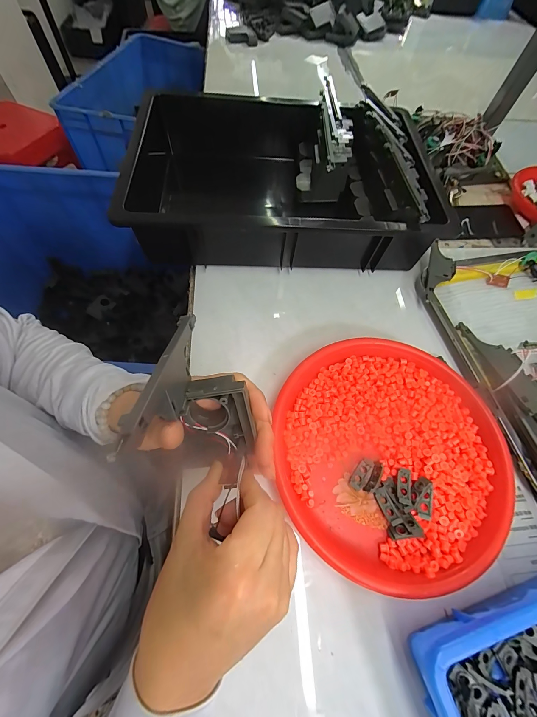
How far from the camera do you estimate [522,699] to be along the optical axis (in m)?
0.233

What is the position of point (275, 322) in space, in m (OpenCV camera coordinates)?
(0.009, -0.051, 0.392)

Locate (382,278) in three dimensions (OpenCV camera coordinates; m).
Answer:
(0.180, -0.127, 0.444)

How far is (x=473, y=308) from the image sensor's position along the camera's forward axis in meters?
0.428

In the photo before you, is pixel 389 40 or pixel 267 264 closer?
pixel 267 264

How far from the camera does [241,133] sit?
1.838 ft

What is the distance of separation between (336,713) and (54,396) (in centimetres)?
36.7

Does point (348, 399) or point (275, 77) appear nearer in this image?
point (348, 399)

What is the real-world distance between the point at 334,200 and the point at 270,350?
31.9 centimetres

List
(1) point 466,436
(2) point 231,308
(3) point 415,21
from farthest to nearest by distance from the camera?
(3) point 415,21 > (2) point 231,308 > (1) point 466,436

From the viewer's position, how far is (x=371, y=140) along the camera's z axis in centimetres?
46.1

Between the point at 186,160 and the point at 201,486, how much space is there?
2.024 feet

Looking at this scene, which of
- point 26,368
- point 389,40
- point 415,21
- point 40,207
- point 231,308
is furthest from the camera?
point 415,21

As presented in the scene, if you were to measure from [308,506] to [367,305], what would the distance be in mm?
284

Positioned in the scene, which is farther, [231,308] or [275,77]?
[275,77]

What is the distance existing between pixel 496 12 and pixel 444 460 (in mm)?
1834

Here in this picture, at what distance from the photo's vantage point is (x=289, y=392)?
0.325 m

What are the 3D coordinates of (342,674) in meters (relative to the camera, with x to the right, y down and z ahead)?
(0.064, 0.273, 0.243)

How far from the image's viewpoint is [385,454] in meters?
0.315

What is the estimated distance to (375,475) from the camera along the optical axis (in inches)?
12.03

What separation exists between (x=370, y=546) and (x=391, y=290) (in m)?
0.341

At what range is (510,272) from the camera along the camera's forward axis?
1.477 ft

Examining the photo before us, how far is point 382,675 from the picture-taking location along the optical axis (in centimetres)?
24.2
